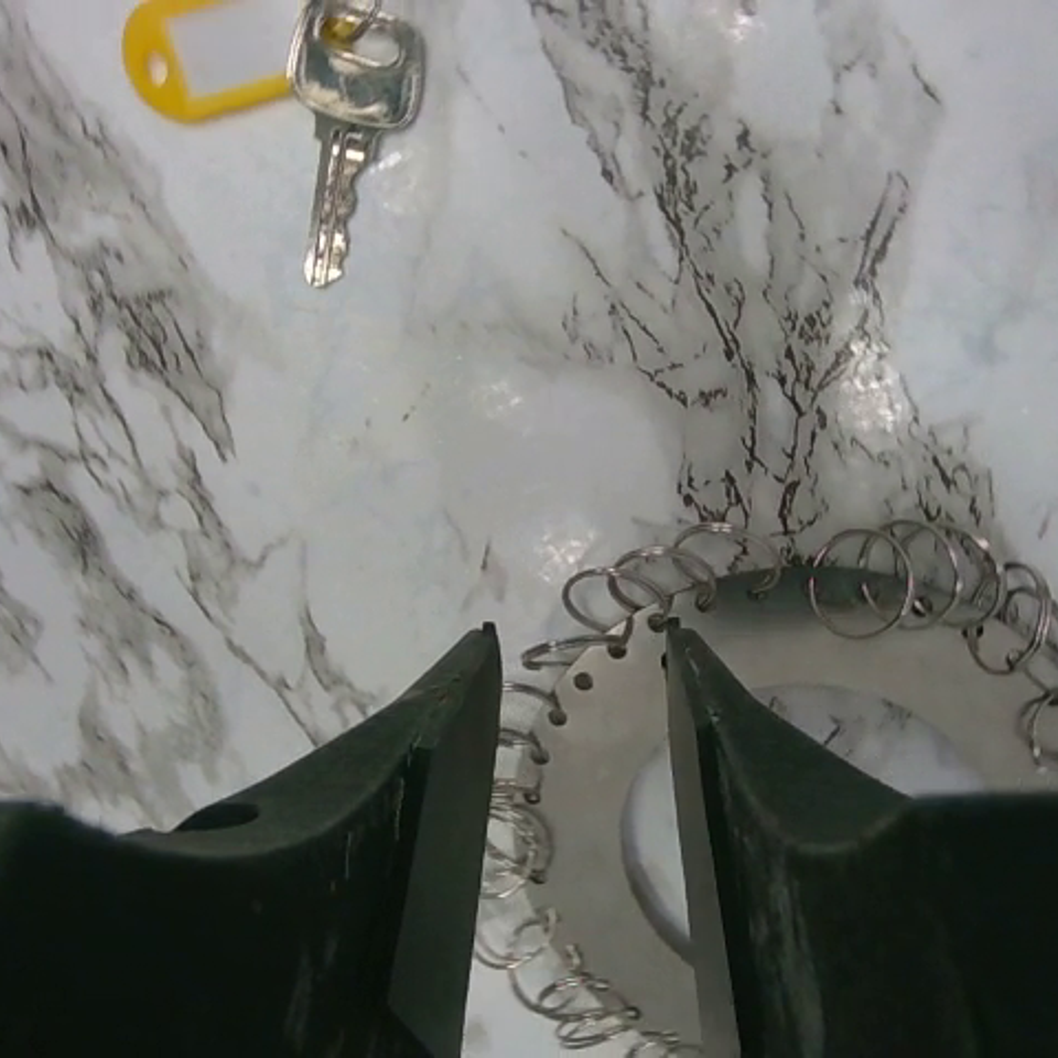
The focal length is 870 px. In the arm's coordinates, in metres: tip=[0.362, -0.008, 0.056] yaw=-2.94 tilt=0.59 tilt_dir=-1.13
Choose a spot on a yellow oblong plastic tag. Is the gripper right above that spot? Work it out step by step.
Yellow oblong plastic tag: pixel (148, 49)
Spot straight below the gripper: (618, 564)
Gap right in the image ≈ -0.095 m
Gap up in the image ≈ 0.105 m
Image right, in the arm's axes = (cos(yaw), sin(yaw)) = (cos(-2.94), sin(-2.94)) = (-0.980, -0.200)
Image up, in the arm's axes = (-sin(yaw), cos(yaw)) = (0.200, -0.980)
Move = gap right · image right + gap up · image up = -0.095 · (-0.980, -0.200) + 0.105 · (0.200, -0.980) = (0.114, -0.084) m
New position = tip + move = (0.362, -0.008) + (0.114, -0.084) = (0.476, -0.092) m
Distance to move = √(0.114² + (-0.084)²) = 0.142 m
Lined up (within 0.02 m)? 0.142 ≥ 0.02, so no
